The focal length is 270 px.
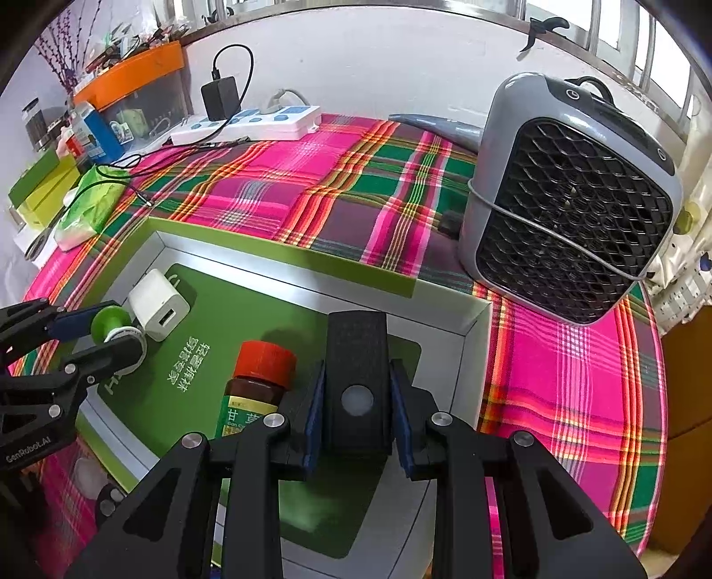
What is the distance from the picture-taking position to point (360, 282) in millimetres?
135

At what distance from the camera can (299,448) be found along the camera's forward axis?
0.229 feet

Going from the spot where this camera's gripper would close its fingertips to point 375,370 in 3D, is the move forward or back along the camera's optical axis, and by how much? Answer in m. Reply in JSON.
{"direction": "back", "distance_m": 0.020}

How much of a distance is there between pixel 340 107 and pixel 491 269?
456mm

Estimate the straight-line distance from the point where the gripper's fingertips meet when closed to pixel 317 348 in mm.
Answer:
25

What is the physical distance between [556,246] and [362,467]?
0.451ft

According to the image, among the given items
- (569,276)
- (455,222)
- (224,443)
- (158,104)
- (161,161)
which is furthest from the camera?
(158,104)

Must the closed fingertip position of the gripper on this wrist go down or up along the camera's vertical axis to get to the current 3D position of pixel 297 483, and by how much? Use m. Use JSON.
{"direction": "down", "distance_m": 0.047}

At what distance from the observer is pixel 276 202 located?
0.205m

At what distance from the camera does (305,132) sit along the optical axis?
0.296 m

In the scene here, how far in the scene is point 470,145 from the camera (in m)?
0.263

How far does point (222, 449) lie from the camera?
67 millimetres

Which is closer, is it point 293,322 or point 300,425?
point 300,425

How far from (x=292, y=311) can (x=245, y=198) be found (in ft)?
0.418

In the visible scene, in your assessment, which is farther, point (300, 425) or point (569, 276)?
point (569, 276)

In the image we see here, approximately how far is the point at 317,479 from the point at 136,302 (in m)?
0.147

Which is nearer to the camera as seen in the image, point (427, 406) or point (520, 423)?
point (427, 406)

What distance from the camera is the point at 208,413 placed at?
0.118 meters

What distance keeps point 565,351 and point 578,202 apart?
0.099 m

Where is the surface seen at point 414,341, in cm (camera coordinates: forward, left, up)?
(14.0, -3.2, -2.2)

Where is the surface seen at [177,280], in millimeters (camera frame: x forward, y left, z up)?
(166, 127, 13)

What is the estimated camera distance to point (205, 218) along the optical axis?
0.679ft

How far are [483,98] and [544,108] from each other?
395mm

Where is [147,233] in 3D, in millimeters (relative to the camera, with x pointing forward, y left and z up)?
(165, 162, 51)

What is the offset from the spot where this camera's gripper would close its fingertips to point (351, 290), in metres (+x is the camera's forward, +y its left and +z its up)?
(0.013, 0.003, 0.041)

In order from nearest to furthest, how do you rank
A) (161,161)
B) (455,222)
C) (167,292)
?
(167,292)
(455,222)
(161,161)

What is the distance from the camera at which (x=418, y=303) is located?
0.433 feet
